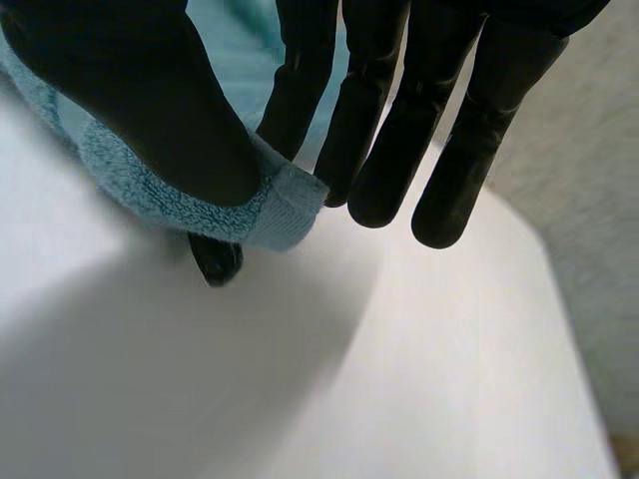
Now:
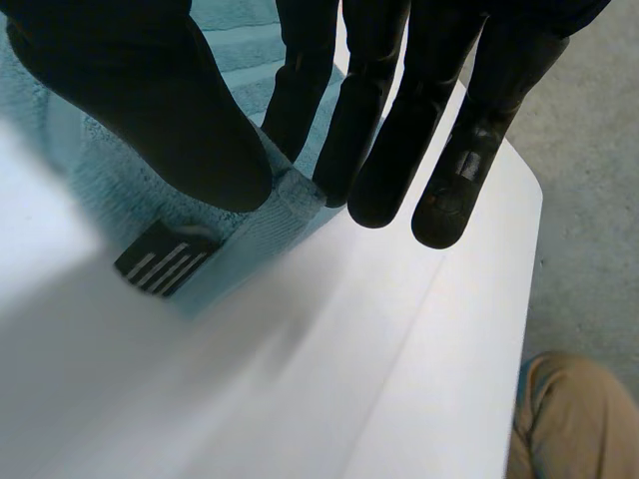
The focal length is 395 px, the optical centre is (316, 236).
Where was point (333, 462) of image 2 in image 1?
out of view
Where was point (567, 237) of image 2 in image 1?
[577, 285]
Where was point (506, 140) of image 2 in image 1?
[487, 188]
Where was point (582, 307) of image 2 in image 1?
[612, 365]
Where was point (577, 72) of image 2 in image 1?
[549, 106]
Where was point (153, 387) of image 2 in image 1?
out of view
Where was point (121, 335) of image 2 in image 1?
out of view
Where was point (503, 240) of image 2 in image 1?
[529, 307]
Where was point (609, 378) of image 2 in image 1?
out of view
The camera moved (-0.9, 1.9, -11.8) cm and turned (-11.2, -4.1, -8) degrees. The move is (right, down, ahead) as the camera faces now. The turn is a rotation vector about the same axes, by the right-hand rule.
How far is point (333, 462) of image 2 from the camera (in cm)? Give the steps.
Same point in image 1: out of view, so can't triangulate
Depth by eye ≈ 21.6 cm
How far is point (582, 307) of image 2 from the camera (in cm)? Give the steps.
Same point in image 1: (612, 365)
Lens distortion: small
Without the rotation = (612, 365) rotated by (11.2, 4.1, 8) degrees = (625, 330)
Shift in x = 625 − 582 = 43 px
Pixels from centre = 625 − 316 = 309 px
Depth = (focal length × move right − pixels from centre × move ahead) ÷ shift = (395 × (-0.9) − 309 × (-11.8)) ÷ 43 = (-355.5 − (-3646.2)) ÷ 43 = 3290.7 ÷ 43 = 76.5 cm
